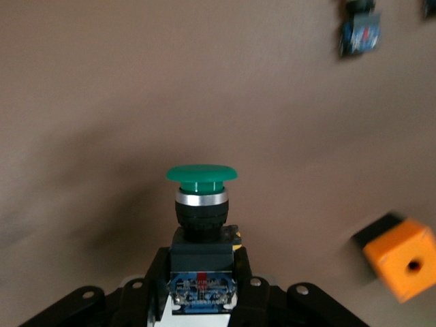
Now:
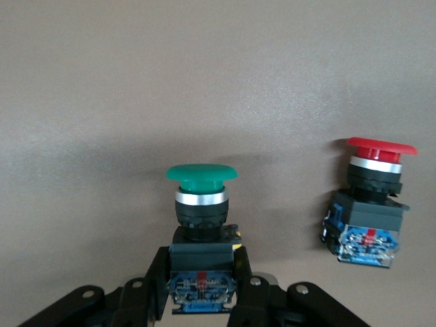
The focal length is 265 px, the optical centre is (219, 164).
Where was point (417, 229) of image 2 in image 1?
[391, 30]
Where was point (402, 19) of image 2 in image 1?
out of view
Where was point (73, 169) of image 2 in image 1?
[200, 51]
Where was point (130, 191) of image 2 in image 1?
[234, 54]
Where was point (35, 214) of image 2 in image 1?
[186, 83]
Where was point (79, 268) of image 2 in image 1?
[217, 108]
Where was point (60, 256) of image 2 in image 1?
[205, 104]
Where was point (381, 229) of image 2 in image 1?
[370, 25]
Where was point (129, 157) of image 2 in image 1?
[228, 34]
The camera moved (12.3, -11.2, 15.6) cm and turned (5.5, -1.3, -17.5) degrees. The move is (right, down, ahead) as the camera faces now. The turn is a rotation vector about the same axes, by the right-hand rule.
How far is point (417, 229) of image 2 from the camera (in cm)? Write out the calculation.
Same point in image 1: (391, 30)
Lens distortion: small
Without the rotation = (391, 30) rotated by (-5.5, 1.3, 17.5) degrees = (422, 115)
Parallax in y = 115 − 229 = -114 px
Pixels from centre = 115 − 164 = -49 px
Depth = (focal length × move down − pixels from centre × move ahead) / parallax = (265 × (-11.2) − (-49) × 15.6) / (-114) = (-2968 − (-764.4)) / (-114) = -2203.6 / (-114) = 19.3 cm
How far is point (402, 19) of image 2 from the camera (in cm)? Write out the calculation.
Same point in image 1: out of view, so can't triangulate
Estimated depth ≈ 17.1 cm
